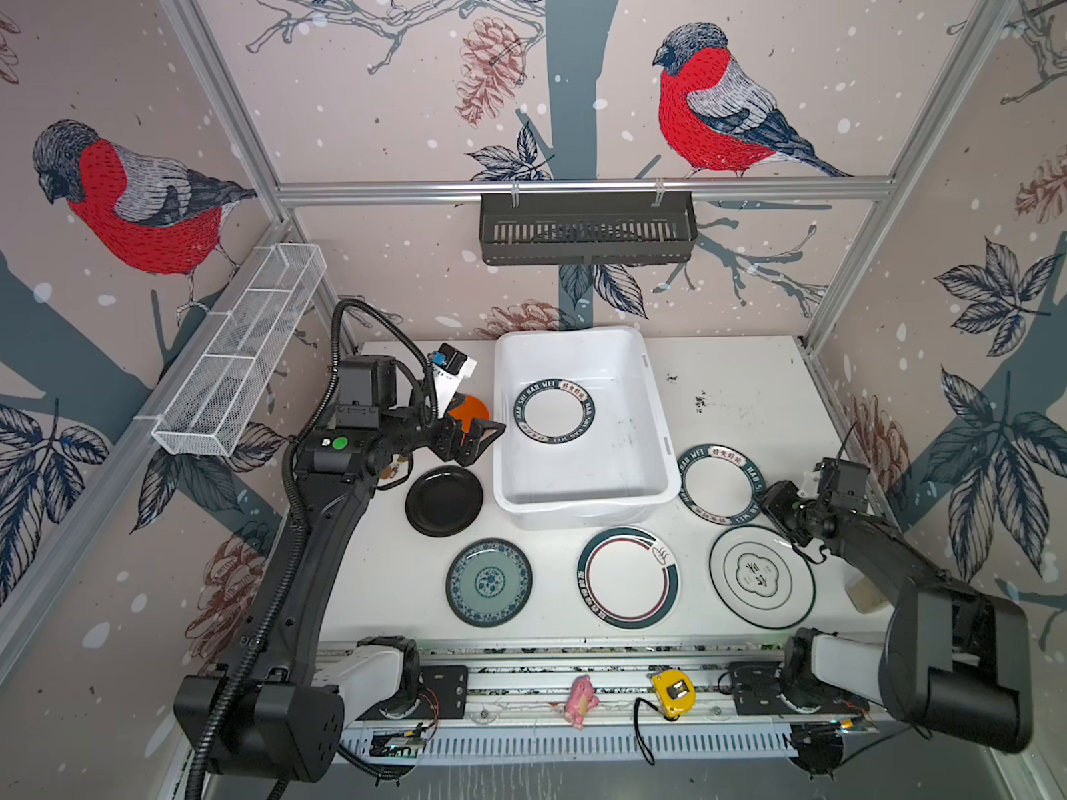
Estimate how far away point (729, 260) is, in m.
1.10
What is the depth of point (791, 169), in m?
0.94
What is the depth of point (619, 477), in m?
0.99
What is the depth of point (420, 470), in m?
0.99
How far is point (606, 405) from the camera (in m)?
1.10
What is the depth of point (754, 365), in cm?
119.2
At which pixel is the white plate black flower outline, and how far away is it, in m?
(757, 573), 0.863 m
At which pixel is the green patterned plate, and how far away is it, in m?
(489, 583), 0.855 m
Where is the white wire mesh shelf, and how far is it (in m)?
(204, 413), 0.712 m
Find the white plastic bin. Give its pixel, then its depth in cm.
(581, 443), 104.0 cm
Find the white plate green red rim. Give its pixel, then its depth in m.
(628, 577), 0.859 m
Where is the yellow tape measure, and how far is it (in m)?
(677, 693), 0.729 m
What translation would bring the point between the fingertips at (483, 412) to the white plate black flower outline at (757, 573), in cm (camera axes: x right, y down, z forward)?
46.8, 29.3, 12.4
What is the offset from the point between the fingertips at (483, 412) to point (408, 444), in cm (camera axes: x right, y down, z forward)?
-7.7, 3.4, -12.4
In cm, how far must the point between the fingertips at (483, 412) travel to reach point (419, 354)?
15.7
